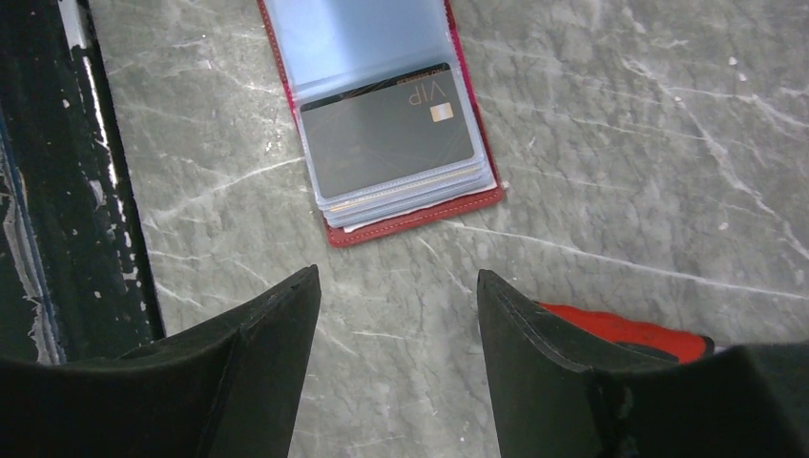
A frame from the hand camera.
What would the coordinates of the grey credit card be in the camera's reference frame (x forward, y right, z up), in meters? (0.223, -0.014, 0.052)
